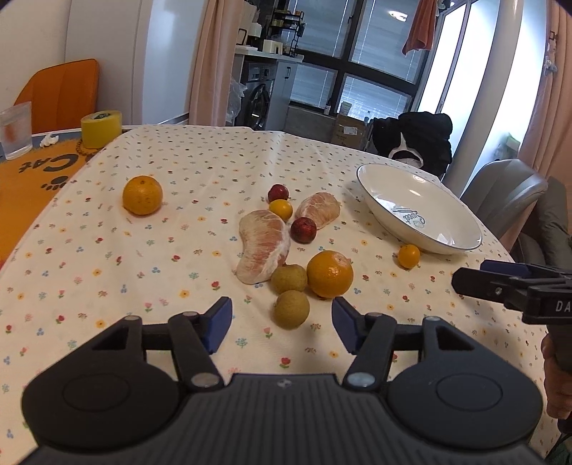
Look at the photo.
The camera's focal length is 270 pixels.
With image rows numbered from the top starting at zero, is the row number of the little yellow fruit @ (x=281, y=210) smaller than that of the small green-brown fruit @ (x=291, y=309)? Yes.
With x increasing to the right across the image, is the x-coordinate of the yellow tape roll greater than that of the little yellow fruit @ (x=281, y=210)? No.
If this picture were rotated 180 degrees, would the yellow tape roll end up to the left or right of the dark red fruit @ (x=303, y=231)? Right.
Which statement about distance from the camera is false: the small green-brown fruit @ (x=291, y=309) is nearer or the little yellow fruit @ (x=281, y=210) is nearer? The little yellow fruit is nearer.
